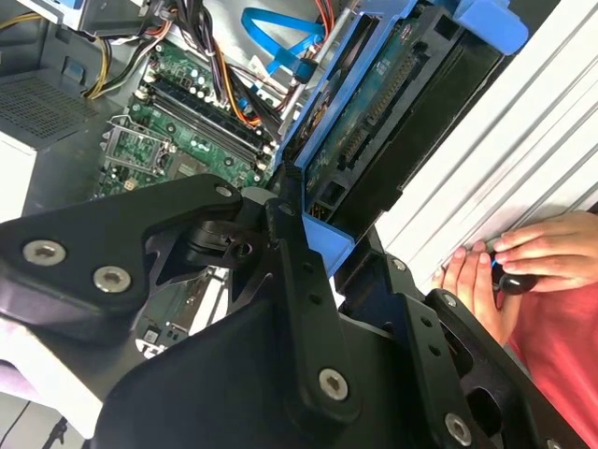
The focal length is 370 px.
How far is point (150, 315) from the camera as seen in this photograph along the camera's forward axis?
41.2 centimetres

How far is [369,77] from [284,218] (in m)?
0.053

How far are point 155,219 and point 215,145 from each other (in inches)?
14.20

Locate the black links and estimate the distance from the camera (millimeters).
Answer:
(299, 282), 86 millimeters

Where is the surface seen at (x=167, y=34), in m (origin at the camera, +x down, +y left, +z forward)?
(-0.198, 0.137, 0.388)

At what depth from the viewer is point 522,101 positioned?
0.406 metres

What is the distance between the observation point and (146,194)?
9.4 centimetres

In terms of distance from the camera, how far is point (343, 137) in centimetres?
12.2

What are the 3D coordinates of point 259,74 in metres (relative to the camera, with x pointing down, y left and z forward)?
(-0.140, 0.036, 0.350)

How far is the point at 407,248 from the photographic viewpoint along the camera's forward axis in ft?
1.670

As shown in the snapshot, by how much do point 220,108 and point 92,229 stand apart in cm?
35.2

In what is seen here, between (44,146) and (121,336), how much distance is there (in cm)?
31.1

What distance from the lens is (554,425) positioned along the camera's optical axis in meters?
0.085

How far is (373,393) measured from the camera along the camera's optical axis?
7.5 cm

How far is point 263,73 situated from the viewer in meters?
0.349

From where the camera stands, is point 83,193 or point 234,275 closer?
point 234,275

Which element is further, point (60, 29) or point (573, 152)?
point (573, 152)

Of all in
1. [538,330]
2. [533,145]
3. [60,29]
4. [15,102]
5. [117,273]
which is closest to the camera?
[117,273]
